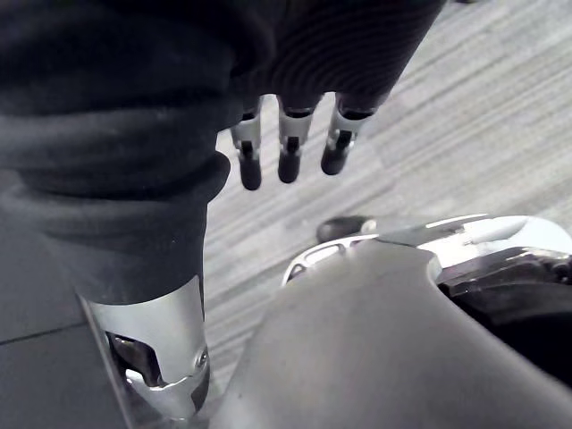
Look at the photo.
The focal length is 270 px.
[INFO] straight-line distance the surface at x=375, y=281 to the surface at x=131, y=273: 11.2 centimetres
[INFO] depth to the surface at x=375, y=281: 13.5 centimetres
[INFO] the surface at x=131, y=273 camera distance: 6.0 centimetres
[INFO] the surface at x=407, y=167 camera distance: 53.9 centimetres
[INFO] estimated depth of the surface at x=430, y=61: 54.3 centimetres
